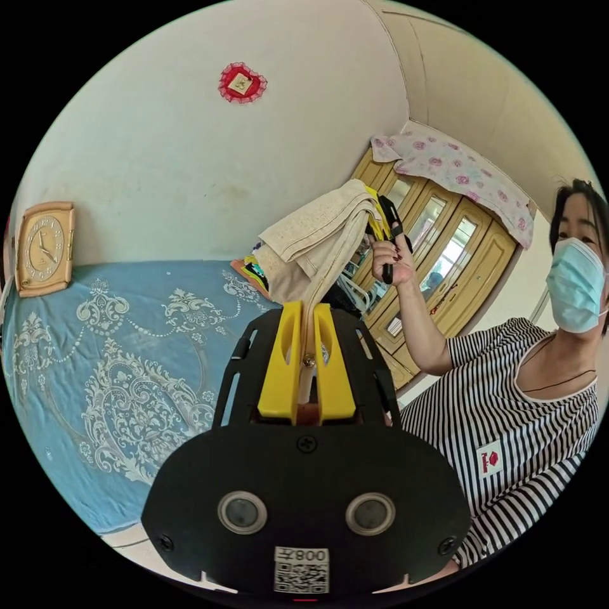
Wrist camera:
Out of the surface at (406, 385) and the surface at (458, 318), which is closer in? the surface at (458, 318)
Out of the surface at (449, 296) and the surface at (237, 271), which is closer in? the surface at (237, 271)
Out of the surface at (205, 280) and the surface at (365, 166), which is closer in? the surface at (205, 280)
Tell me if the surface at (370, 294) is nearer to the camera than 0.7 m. no
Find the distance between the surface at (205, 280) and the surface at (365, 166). 1.63 m
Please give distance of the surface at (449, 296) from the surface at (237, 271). 1.66 m
